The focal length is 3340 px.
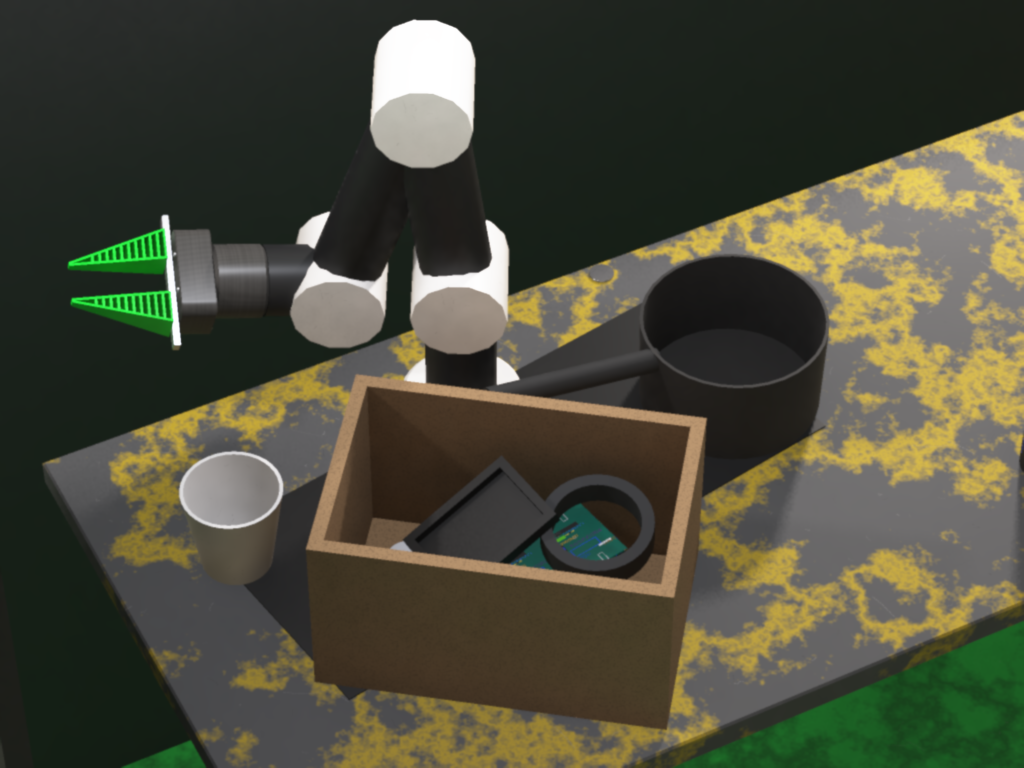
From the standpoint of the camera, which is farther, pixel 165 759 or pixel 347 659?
pixel 165 759

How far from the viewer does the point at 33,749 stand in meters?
3.711

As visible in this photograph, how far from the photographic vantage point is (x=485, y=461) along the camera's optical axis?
9.421 ft

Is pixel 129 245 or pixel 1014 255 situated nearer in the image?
pixel 129 245

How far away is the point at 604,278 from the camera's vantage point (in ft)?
10.379

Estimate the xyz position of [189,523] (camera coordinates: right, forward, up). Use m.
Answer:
(-0.275, 2.856, -0.119)

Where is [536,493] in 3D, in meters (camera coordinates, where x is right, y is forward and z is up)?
(0.021, 2.801, -0.092)

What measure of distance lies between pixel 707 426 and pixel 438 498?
253mm

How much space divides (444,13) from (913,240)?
19.93 inches

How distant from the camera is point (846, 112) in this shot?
364.7 cm

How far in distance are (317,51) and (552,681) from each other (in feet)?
2.472

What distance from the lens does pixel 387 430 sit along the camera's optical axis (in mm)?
2865

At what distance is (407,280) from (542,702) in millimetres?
805

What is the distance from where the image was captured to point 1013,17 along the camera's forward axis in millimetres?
3675

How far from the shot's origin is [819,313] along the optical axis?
9.897 feet

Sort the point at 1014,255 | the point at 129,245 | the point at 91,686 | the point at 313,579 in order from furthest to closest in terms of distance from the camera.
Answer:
the point at 91,686 → the point at 1014,255 → the point at 129,245 → the point at 313,579

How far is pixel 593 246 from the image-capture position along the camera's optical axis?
3.596 m
